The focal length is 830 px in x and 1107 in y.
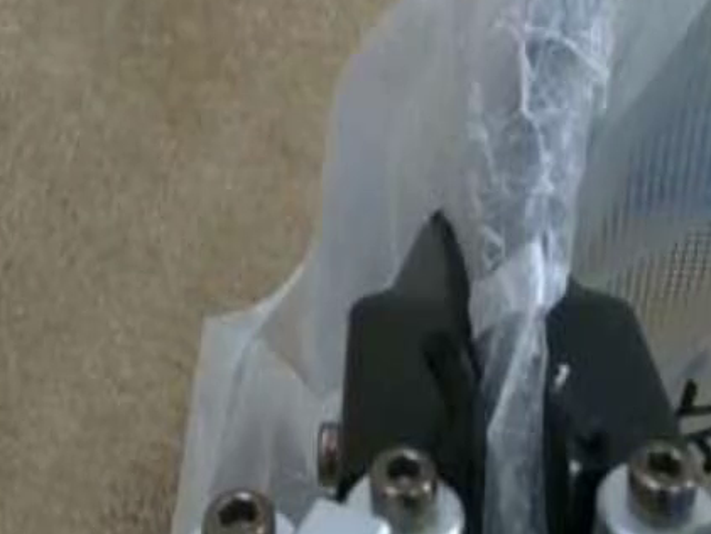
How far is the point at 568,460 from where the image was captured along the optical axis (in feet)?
0.323

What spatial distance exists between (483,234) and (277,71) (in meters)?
0.341

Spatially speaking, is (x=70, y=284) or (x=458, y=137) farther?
(x=70, y=284)

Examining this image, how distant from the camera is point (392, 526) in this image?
0.303 feet

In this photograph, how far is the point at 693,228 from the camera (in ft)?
0.725

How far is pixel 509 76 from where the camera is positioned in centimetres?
11.7

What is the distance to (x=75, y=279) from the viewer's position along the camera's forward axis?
37.6 centimetres

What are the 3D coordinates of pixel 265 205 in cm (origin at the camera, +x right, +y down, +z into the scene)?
(-4.5, -2.4, 42.3)

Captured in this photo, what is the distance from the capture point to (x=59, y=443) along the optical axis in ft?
1.176

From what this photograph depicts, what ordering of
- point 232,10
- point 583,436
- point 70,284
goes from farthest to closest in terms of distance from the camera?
point 232,10
point 70,284
point 583,436

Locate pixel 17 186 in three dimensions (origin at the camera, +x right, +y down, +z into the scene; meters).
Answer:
(-0.152, -0.027, 0.376)

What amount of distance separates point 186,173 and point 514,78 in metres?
0.312

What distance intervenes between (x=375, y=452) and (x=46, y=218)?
1.033ft

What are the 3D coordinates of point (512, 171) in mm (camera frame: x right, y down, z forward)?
(23, -10, 116)

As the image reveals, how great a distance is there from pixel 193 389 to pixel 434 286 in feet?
0.919

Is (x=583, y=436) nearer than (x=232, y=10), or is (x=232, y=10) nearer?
(x=583, y=436)

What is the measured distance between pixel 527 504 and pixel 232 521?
0.039m

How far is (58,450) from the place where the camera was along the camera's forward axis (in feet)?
1.173

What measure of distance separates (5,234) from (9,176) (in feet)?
0.067

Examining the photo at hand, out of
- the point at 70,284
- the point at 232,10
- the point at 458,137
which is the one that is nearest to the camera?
the point at 458,137

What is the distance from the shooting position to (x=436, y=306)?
0.384ft

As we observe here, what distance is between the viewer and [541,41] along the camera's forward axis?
0.117 metres

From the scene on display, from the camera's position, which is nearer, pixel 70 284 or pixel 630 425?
pixel 630 425
